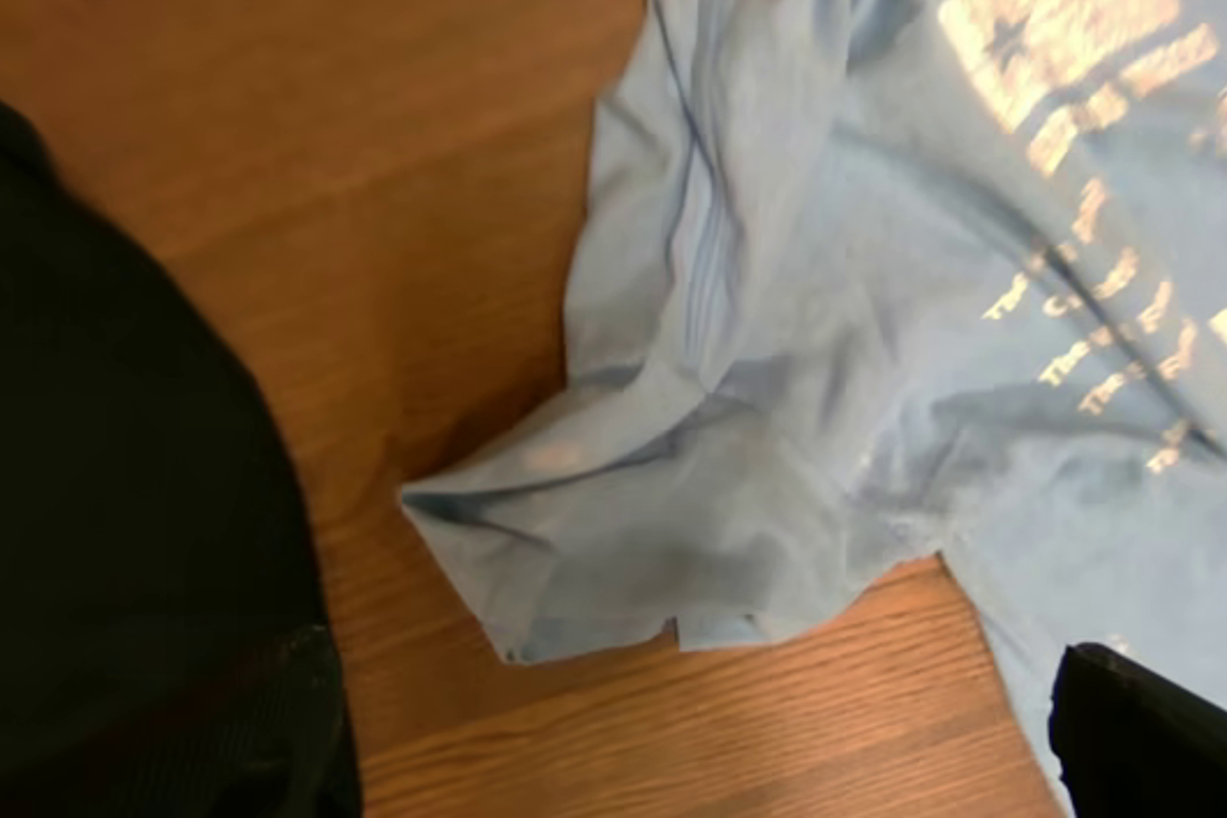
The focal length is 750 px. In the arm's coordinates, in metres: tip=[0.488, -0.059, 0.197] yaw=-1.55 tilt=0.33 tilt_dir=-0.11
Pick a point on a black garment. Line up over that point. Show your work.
Black garment: pixel (75, 421)
Spot straight below the gripper: (674, 427)
Offset right in the picture ≈ -0.218 m
Offset up in the picture ≈ 0.004 m
Picture right, in the arm's axes = (cos(yaw), sin(yaw)) = (cos(-1.55), sin(-1.55)) = (0.021, -1.000)
Picture up, in the arm's axes = (-sin(yaw), cos(yaw)) = (1.000, 0.021)
Move = offset right × picture right + offset up × picture up = -0.218 × (0.021, -1.000) + 0.004 × (1.000, 0.021) = (-0.001, 0.218) m
New position = tip + move = (0.488, -0.059) + (-0.001, 0.218) = (0.487, 0.159) m
Length of the move = √((-0.001)² + 0.218²) = 0.218 m
Lined up before the move (within 0.02 m)? 0.218 ≥ 0.02, so no
